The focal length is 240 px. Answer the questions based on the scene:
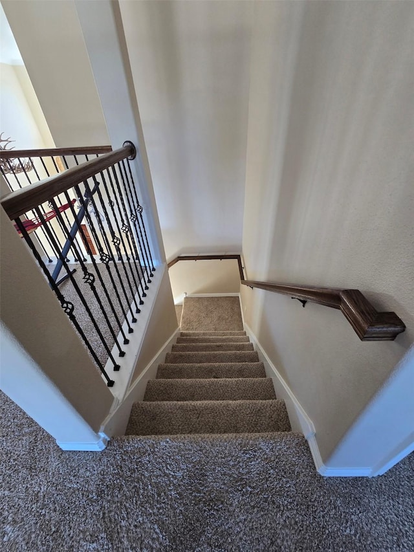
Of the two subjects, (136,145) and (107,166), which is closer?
(107,166)

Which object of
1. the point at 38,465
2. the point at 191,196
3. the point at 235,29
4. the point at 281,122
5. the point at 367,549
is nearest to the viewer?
the point at 367,549

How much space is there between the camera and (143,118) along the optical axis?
125 inches

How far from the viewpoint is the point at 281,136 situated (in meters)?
1.62

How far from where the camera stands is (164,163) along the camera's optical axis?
350cm

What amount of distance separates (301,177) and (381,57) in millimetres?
639

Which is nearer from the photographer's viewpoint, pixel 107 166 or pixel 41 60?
pixel 107 166

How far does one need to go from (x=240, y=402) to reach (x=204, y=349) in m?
1.26

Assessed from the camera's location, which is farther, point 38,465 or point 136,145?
point 136,145

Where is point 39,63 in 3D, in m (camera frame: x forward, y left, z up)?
(2.81, 1.96, 2.49)

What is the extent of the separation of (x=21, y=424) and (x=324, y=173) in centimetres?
182

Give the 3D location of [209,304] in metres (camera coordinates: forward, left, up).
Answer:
(5.02, -0.05, -0.59)

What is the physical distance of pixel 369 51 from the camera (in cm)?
67

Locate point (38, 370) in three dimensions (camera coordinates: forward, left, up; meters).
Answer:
(0.72, 0.51, -0.29)

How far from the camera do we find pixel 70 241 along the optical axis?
45.5 inches

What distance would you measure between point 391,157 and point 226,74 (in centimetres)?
308

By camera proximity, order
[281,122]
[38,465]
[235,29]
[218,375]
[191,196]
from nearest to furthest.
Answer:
1. [38,465]
2. [281,122]
3. [218,375]
4. [235,29]
5. [191,196]

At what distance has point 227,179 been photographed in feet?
11.8

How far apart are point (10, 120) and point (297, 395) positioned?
7.16 metres

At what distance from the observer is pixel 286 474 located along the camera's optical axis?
989 mm

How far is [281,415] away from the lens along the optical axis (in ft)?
4.50

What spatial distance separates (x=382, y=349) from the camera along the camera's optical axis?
602mm

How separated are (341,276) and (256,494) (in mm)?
909
